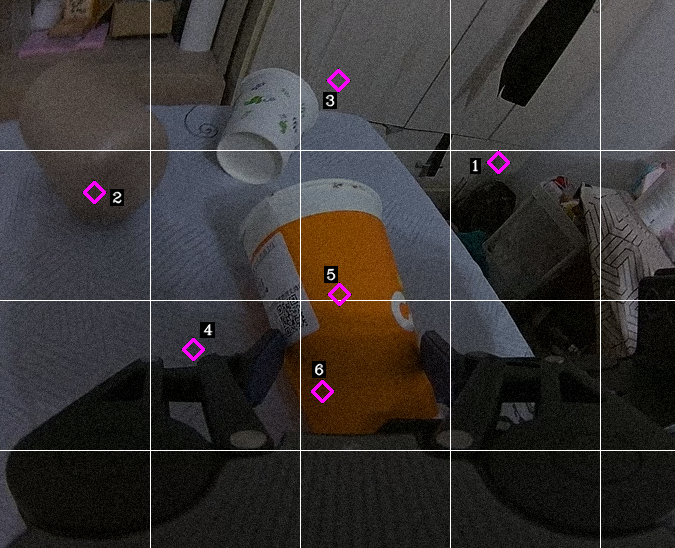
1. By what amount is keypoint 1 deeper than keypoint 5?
Keypoint 1 is 94.3cm farther back.
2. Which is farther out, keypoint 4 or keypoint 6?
Keypoint 4 is the farther one.
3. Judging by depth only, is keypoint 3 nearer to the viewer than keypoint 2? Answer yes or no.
No
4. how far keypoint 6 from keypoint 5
Roughly 4.2cm.
